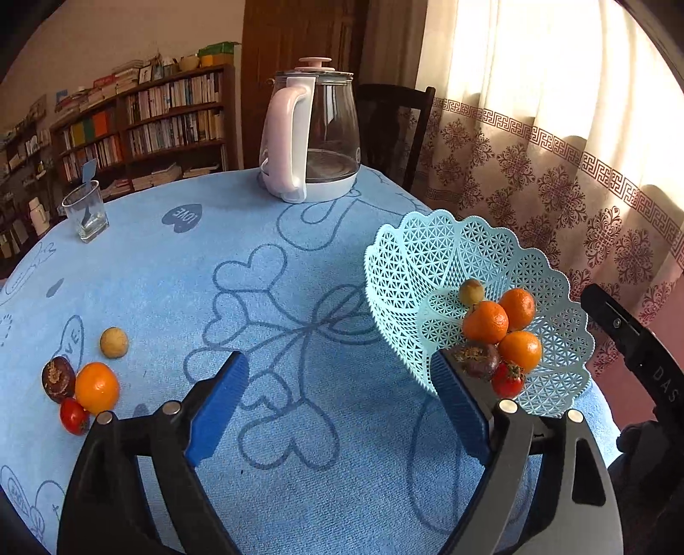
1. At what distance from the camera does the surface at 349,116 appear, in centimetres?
It's 32 centimetres away.
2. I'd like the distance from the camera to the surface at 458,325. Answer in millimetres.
Somewhere near 212 millimetres.
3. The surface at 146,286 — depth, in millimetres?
Roughly 212 millimetres from the viewpoint.
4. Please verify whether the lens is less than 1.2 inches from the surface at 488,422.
no
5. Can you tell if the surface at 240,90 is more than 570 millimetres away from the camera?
yes
